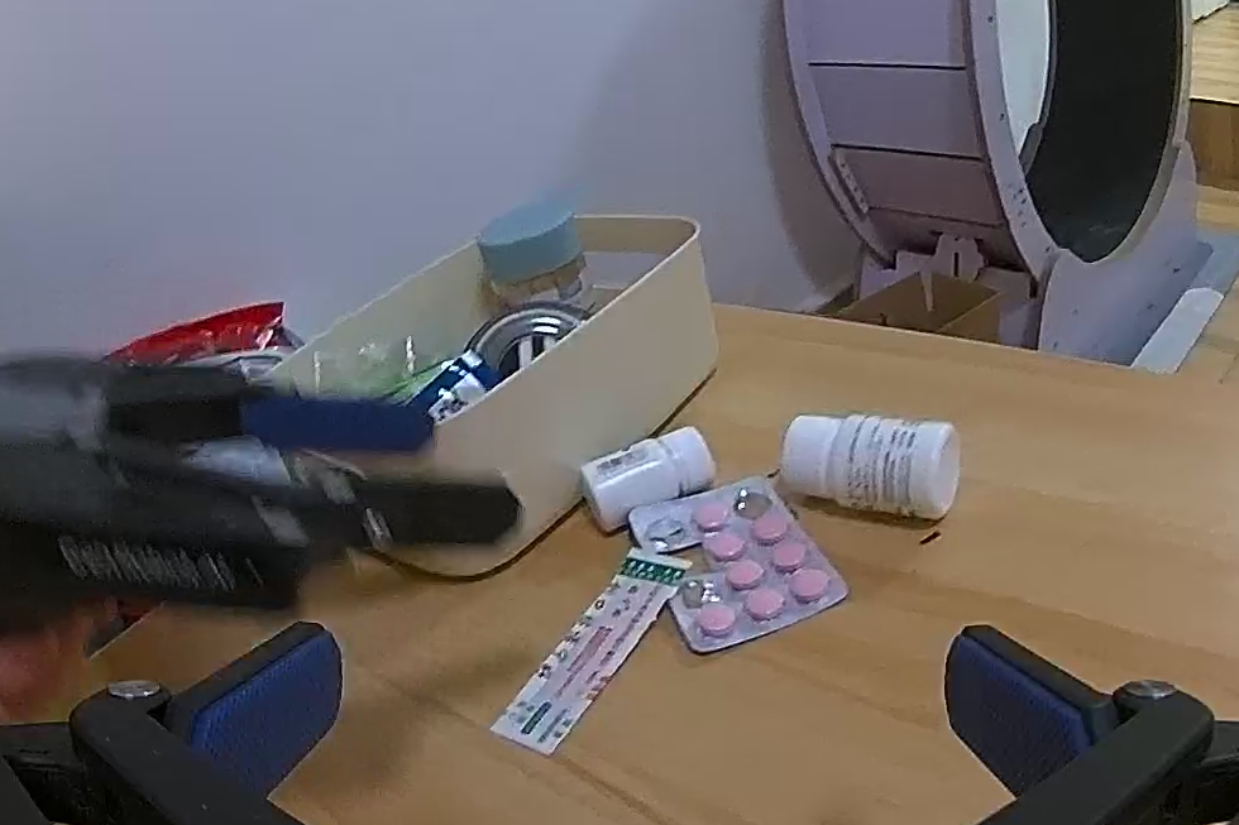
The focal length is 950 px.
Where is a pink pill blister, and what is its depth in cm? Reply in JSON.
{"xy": [746, 557], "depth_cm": 32.8}
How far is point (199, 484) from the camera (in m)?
0.192
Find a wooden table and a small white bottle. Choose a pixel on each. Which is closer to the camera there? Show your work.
Wooden table: pixel (1185, 580), depth ≈ 26.3 cm
Small white bottle: pixel (650, 471), depth ≈ 35.3 cm
Compare the depths: 26.3 < 35.3
Answer: wooden table
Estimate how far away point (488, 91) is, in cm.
100.3
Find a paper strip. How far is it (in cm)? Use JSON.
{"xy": [592, 666], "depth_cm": 30.0}
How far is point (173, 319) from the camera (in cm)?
84.3
